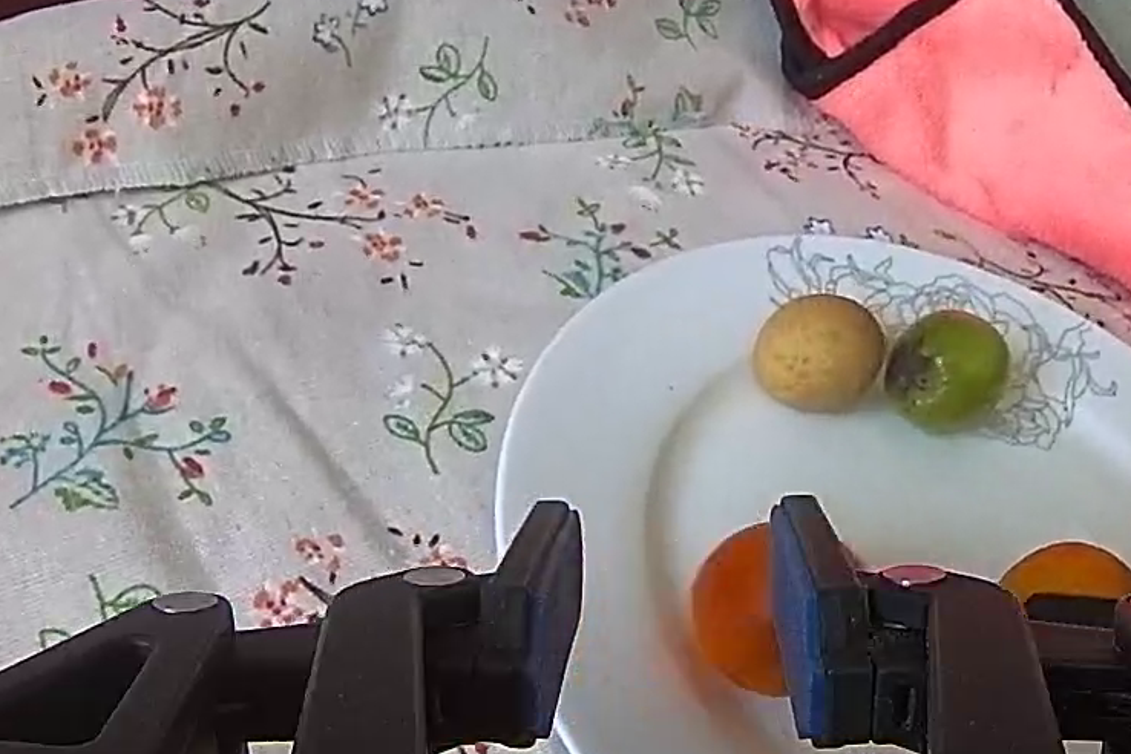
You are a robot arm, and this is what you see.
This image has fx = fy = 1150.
Q: Which horizontal direction does the brown fruit at [816, 351] take toward the white plate at [1068, 465] in this image, right or left?
[A] left
[B] right
A: B
Q: Within the camera frame, is the brown fruit at [816, 351] situated up or down from the white plate at [1068, 465]?
[A] down
[B] up
A: B
Q: Would the robot find the brown fruit at [816, 351] too wide for its fingers, which open to 15 mm?
[A] No
[B] Yes
A: B
